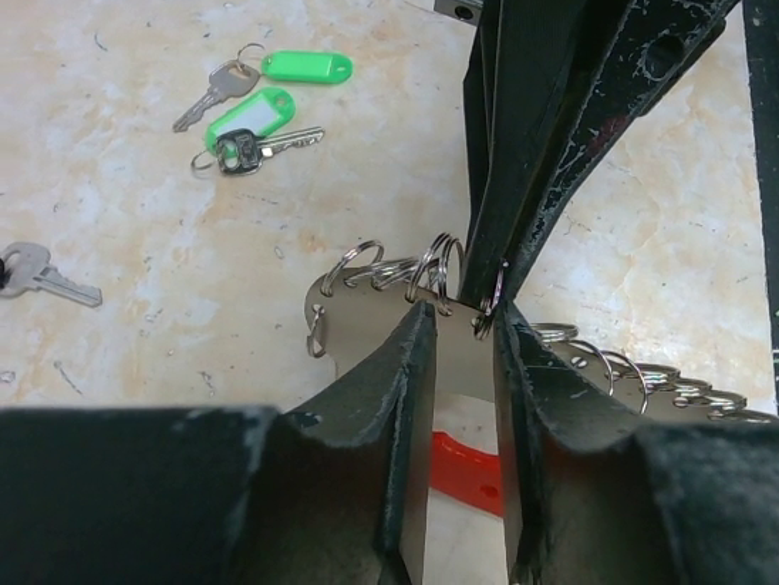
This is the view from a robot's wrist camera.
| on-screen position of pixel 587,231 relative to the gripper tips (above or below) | above |
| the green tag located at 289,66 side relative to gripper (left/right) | left |
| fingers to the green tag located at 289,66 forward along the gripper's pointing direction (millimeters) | 180 |
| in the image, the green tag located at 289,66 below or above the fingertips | above |
